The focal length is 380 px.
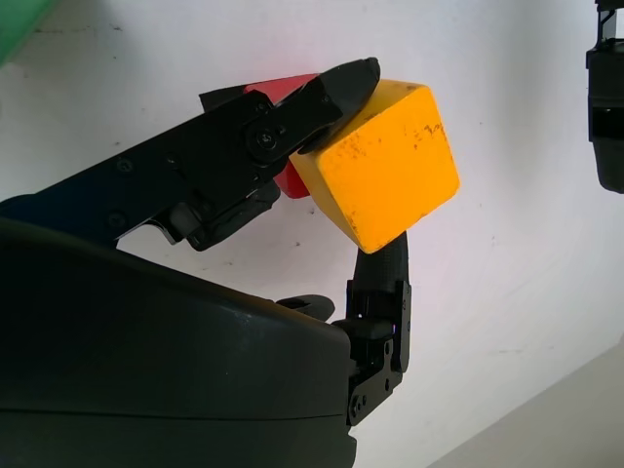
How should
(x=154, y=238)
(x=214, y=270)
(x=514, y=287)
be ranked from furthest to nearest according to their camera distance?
(x=514, y=287) > (x=214, y=270) > (x=154, y=238)

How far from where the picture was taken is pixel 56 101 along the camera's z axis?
16.7cm

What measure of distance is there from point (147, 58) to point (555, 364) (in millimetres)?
764

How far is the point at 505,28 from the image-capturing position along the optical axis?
0.265 m

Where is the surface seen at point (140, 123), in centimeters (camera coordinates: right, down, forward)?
(-8.8, -5.5, 18.7)

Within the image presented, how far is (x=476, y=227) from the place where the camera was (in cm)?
36.2

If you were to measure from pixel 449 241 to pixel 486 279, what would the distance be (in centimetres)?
9.9

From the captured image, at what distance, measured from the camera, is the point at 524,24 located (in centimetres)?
27.1

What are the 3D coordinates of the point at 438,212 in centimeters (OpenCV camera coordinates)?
(10.0, -2.0, 32.5)

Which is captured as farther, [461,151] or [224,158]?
[461,151]

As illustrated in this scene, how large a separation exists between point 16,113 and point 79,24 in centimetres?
4.7

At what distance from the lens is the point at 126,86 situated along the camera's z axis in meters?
0.177

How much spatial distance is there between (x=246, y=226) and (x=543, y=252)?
0.378 m

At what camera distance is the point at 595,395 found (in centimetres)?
85.2

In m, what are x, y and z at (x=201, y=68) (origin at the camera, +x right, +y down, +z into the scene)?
(-0.059, -0.082, 0.188)

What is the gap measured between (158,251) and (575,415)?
3.207 ft

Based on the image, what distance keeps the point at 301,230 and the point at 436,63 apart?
0.468ft

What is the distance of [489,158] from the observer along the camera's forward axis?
1.062 ft

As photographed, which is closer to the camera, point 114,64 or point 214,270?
point 114,64

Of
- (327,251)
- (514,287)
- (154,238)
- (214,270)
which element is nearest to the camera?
(154,238)

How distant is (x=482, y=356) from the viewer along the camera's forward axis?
1.662 feet

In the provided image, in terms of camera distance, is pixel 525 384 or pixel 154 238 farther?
pixel 525 384

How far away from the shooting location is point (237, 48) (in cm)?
19.2
